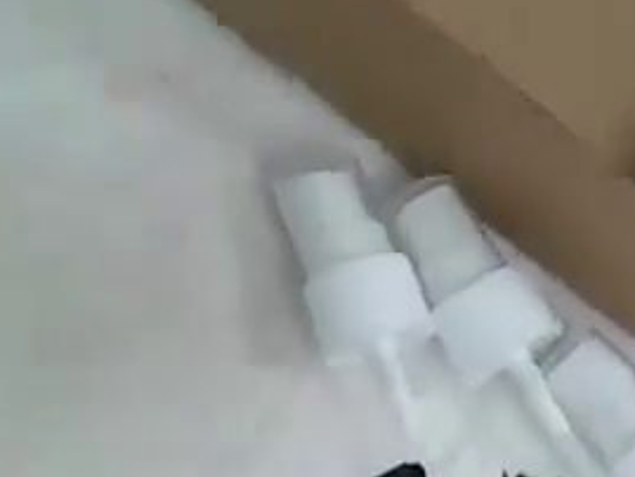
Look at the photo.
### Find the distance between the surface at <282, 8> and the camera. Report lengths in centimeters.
26.6 centimeters.

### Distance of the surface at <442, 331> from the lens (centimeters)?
Depth: 26.1 centimeters.

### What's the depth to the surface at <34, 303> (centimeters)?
Roughly 25.5 centimeters from the viewpoint.

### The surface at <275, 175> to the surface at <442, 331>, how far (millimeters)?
I'd say 59 millimeters.

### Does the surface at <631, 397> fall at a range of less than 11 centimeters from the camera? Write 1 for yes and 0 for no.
0

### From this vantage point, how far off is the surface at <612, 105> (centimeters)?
It's roughly 32.0 centimeters from the lens.

